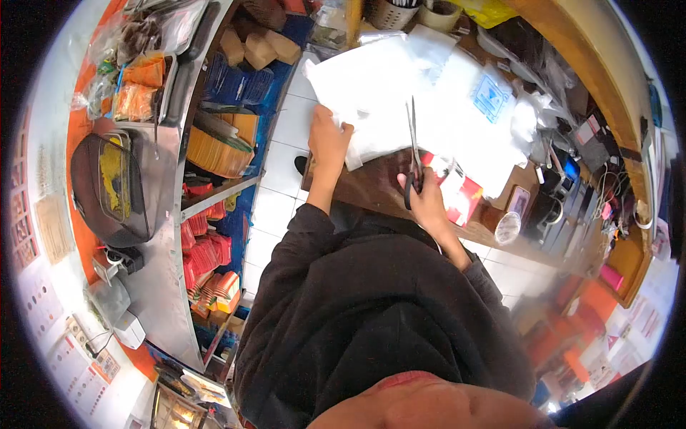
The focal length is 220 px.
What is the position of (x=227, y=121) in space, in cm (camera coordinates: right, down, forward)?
(-64.4, -46.8, 97.7)

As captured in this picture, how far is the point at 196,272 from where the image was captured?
97.1cm

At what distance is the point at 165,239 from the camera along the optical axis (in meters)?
0.52

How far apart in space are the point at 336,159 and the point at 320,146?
3.9 cm

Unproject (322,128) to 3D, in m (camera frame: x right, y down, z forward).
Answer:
(-0.050, -0.155, 0.402)

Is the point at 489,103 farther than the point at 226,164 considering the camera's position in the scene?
No

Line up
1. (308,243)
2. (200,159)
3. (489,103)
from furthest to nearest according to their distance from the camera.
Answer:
1. (200,159)
2. (489,103)
3. (308,243)

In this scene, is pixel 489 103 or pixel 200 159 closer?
pixel 489 103

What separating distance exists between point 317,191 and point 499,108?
0.50 meters

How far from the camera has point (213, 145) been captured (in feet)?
3.02

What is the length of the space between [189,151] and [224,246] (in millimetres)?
638

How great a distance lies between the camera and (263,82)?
3.130 ft

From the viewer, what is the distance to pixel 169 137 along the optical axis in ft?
1.40

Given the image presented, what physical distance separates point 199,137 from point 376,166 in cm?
92.5

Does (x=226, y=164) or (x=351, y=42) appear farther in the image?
(x=226, y=164)

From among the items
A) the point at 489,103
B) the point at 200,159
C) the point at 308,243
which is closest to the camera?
the point at 308,243

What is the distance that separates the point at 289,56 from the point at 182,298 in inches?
46.44

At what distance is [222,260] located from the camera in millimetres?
1247

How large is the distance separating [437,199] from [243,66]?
3.554ft

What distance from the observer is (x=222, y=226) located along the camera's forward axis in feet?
4.11

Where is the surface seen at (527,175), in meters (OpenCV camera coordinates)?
(0.559, -0.104, 0.515)

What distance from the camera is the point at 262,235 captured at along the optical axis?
55.54 inches

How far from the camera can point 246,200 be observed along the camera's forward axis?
1.23 meters
